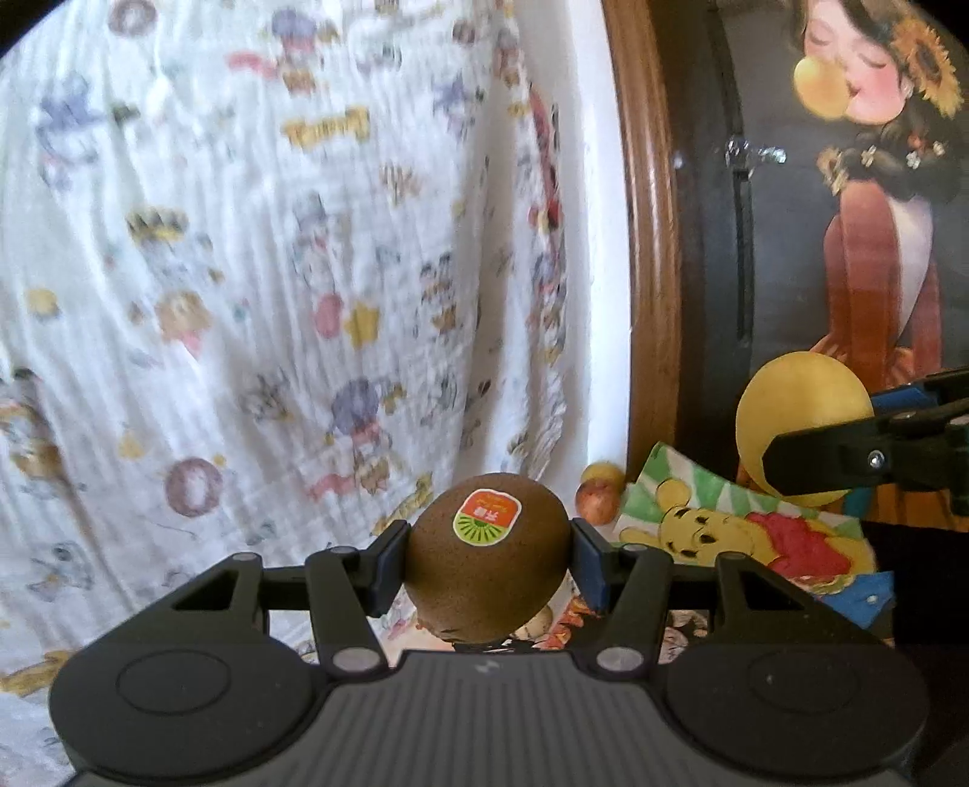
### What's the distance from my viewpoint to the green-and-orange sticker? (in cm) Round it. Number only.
13

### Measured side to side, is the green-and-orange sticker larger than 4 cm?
No

